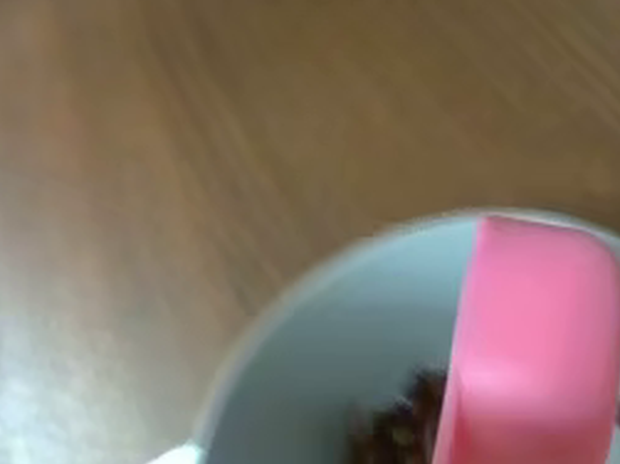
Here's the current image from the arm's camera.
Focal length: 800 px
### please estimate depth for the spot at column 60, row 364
~35 cm.

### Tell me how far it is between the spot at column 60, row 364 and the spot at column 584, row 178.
~23 cm.

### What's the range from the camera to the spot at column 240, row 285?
~34 cm.

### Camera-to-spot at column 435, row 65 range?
~40 cm.

